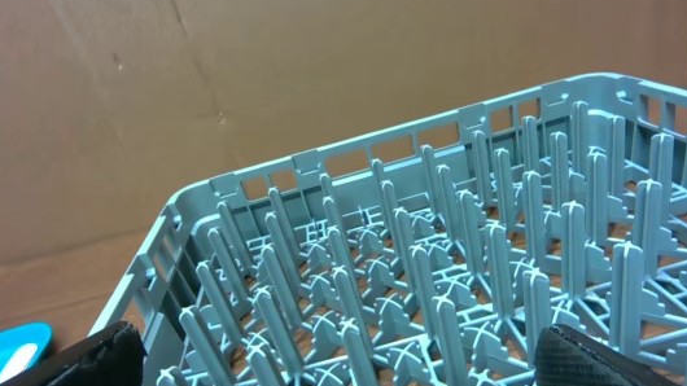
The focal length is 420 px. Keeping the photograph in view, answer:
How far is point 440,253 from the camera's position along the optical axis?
390 millimetres

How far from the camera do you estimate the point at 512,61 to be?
0.568m

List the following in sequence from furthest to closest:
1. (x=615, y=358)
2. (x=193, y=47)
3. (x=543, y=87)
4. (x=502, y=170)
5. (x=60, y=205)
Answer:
1. (x=60, y=205)
2. (x=193, y=47)
3. (x=543, y=87)
4. (x=502, y=170)
5. (x=615, y=358)

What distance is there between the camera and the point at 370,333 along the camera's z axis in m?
0.327

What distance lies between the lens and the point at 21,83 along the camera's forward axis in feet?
1.801

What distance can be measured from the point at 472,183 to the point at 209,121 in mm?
361

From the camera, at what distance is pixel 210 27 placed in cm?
53.1

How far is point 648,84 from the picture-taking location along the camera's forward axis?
0.387 m

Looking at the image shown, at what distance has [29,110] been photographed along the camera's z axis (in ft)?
1.852

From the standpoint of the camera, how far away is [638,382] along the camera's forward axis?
6.6 cm

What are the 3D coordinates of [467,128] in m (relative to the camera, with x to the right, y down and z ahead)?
(0.134, -0.070, 0.458)

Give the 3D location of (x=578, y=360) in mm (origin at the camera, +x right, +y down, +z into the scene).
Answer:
(44, 32, 79)

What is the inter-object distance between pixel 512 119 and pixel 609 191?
4.72 inches

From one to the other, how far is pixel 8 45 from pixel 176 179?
0.870ft

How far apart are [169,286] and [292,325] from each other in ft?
0.389

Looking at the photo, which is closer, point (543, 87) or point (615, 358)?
point (615, 358)

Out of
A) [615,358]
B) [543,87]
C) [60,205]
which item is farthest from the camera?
[60,205]

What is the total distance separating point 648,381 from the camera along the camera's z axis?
0.217 ft

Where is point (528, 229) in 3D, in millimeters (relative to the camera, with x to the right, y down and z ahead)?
(153, 31, 349)

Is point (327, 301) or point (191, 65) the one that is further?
point (191, 65)

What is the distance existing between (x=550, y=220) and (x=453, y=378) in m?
0.192

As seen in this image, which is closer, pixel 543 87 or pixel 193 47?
pixel 543 87

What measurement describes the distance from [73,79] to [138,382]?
23.10 inches
